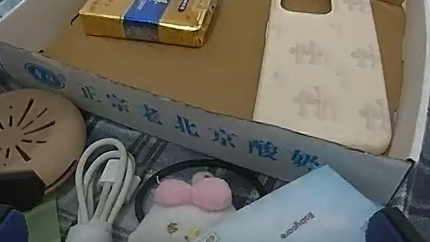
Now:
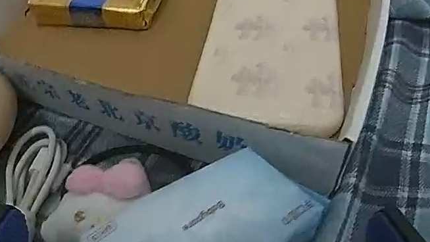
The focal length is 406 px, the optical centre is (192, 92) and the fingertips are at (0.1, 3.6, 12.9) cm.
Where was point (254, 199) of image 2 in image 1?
[337, 211]
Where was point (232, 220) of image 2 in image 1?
[321, 229]
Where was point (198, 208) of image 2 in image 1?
[292, 219]
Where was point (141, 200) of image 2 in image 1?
[234, 212]
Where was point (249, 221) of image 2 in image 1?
[335, 230]
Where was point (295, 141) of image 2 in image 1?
[363, 159]
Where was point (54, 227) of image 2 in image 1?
[146, 239]
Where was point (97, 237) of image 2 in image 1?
out of view
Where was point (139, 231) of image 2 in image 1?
[240, 240]
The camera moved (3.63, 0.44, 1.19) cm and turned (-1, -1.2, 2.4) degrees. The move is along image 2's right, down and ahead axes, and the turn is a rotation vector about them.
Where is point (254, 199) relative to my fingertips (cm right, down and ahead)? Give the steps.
Same point in image 1: (337, 211)
Lens distortion: too large to triangulate
Estimated depth ~ 12.2 cm
Right of the camera = (x - centre x) * depth / focal length = (254 - 192) * 12.2 / 406 = 1.9 cm
Down from the camera = (y - centre y) * depth / focal length = (199 - 92) * 12.2 / 406 = 3.2 cm
From the fingertips = (right, down, depth) - fingertips = (1.9, 3.2, 12.2) - (0.1, 3.6, 12.9) = (1.8, -0.4, -0.7) cm
If I closed now, would that point be between the fingertips? yes
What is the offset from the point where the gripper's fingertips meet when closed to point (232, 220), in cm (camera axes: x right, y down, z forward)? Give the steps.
Same point in image 1: (321, 229)
Lens distortion: too large to triangulate
Estimated depth ~ 11.6 cm
Right of the camera ~ 1.2 cm
Down from the camera ~ 3.8 cm
From the fingertips = (right, down, depth) - fingertips = (1.2, 3.8, 11.6) - (0.1, 3.6, 12.9) = (1.1, 0.2, -1.3) cm
If I closed now, would that point be between the fingertips? yes
